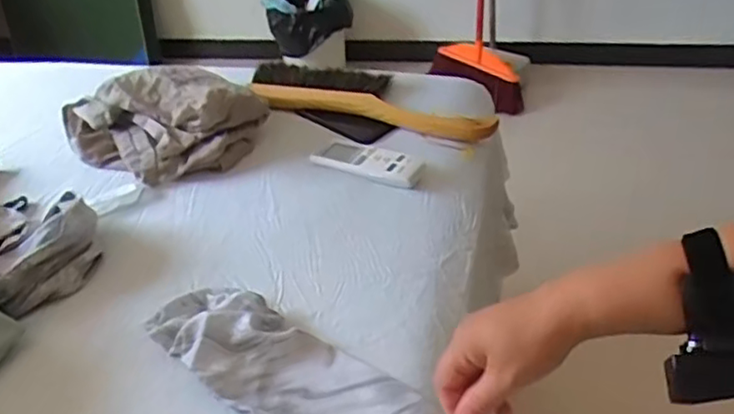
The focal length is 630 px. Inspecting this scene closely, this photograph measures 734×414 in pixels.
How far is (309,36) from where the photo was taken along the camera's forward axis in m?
2.270

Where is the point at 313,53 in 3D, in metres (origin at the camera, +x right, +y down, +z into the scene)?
(-0.195, -0.558, 2.301)

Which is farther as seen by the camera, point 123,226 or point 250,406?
point 123,226

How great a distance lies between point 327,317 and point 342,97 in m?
0.411

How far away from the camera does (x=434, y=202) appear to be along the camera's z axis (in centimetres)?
77.4

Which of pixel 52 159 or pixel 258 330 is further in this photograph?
pixel 52 159

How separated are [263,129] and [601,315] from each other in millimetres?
620

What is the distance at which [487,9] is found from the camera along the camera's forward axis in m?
2.353

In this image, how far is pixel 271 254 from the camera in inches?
28.14

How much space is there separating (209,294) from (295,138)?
0.327 meters

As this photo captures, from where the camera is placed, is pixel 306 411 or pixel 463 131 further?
pixel 463 131

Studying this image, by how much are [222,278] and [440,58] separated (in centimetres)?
196.8

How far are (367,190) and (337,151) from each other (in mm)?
105

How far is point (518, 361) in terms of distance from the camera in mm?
426

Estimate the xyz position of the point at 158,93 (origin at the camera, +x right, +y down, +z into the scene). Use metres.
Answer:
(-0.298, -0.163, 0.908)

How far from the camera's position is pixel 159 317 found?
24.71 inches

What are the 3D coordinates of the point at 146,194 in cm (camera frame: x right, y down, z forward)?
(-29.1, -1.7, 83.6)

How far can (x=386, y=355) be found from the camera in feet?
1.947

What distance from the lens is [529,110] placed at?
7.805 ft

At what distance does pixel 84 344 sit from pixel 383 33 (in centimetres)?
246.1

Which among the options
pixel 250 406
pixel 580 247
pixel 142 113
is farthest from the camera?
pixel 580 247

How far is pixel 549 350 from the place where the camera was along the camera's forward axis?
1.383ft

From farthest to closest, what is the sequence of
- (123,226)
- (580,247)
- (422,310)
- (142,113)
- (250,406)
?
(580,247)
(142,113)
(123,226)
(422,310)
(250,406)
